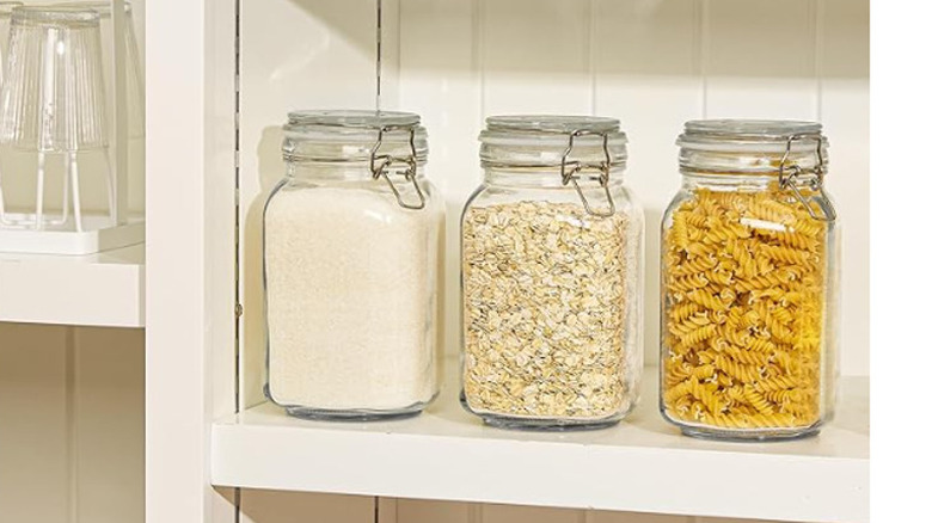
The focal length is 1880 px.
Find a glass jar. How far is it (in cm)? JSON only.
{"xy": [750, 282], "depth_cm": 117.6}
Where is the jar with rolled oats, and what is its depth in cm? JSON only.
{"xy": [552, 276], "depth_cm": 120.2}
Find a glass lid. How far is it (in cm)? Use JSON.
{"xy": [353, 135], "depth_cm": 126.1}
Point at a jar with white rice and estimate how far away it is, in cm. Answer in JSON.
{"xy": [351, 269], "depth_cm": 123.0}
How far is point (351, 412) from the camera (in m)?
1.240
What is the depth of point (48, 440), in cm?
159.1
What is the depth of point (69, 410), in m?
1.579
